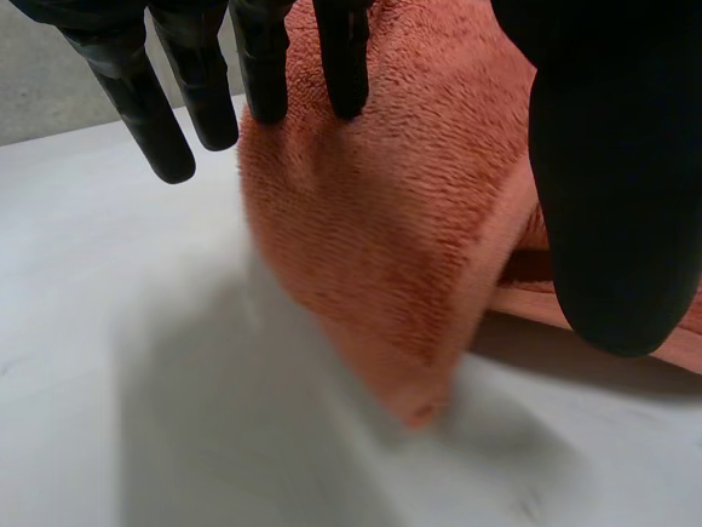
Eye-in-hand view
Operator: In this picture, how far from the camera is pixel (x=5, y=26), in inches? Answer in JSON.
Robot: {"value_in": 21.1}
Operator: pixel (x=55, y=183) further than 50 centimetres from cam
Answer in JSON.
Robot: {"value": false}
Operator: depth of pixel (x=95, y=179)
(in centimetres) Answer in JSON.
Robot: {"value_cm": 37.7}
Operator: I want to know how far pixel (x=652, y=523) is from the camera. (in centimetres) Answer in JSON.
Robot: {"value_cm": 14.3}
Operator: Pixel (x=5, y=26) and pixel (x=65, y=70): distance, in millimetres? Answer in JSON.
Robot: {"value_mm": 67}
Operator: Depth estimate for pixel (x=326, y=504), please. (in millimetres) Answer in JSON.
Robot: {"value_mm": 145}
